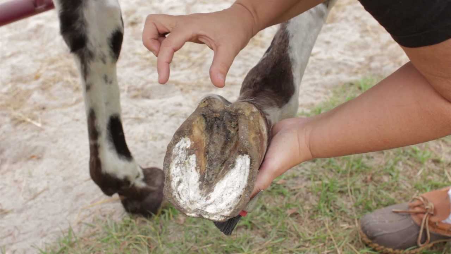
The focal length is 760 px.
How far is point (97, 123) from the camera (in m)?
1.161
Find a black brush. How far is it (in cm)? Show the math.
Location: (235, 220)
Edges: (221, 231), (262, 191)
Span in pixels = √((262 − 221)² + (231 − 191)²) = 57 px
True span ≈ 7.0 cm
Distance = focal length × true span ÷ span in pixels = 760 × 7.0 ÷ 57 = 93.3 cm
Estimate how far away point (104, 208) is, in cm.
128.6
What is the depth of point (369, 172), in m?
1.337
